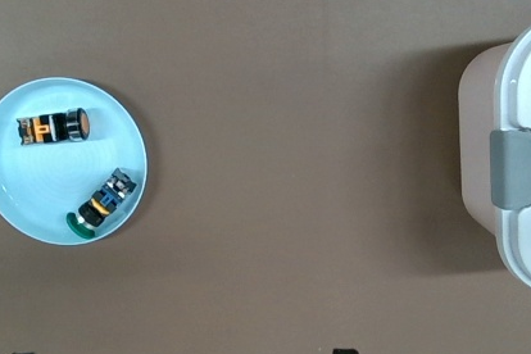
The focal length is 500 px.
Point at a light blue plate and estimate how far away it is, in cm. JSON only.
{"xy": [33, 185], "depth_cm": 55.8}
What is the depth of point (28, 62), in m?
0.536
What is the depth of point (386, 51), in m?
0.525
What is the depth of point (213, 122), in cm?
54.4
